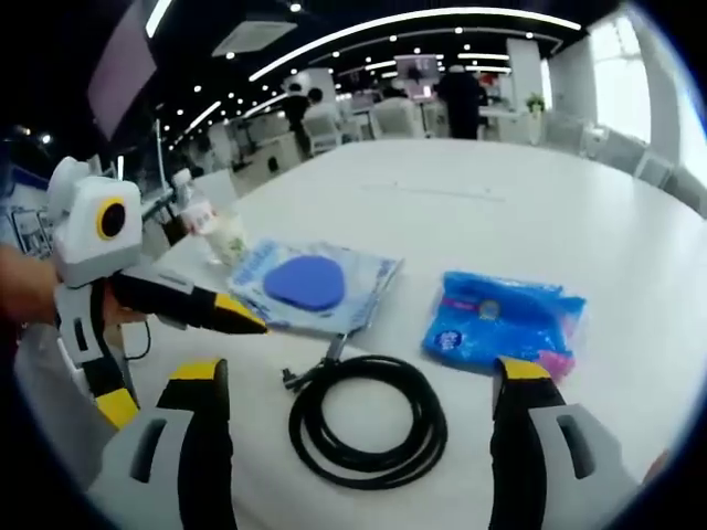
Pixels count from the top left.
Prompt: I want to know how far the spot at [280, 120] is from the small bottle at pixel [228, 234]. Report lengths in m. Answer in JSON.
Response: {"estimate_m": 4.95}

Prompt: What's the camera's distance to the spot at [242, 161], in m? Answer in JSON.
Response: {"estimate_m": 4.33}

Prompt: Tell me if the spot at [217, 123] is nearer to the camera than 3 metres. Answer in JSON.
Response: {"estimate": false}

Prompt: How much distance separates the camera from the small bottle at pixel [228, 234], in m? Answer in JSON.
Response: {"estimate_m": 0.29}

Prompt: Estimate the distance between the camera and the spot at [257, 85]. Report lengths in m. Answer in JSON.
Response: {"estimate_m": 3.71}

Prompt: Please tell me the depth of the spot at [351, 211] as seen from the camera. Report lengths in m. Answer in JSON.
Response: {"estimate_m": 0.42}

